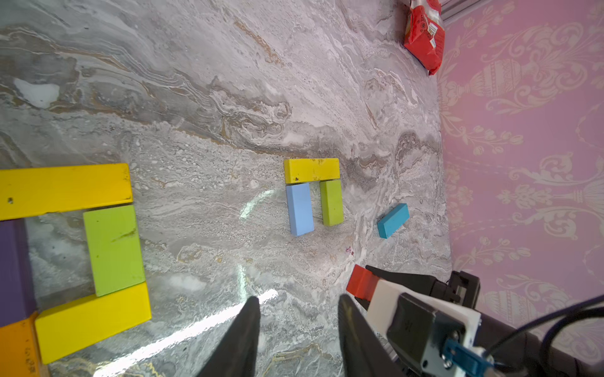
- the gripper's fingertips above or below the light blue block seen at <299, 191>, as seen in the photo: below
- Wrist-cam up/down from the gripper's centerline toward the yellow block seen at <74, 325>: down
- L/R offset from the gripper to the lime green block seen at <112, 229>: left 5.6 inches
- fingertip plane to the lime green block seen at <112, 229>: 2.7 inches
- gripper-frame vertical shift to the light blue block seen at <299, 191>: down 1.6 inches
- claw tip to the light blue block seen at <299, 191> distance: 7.1 inches
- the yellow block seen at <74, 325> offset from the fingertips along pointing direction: 1.1 inches
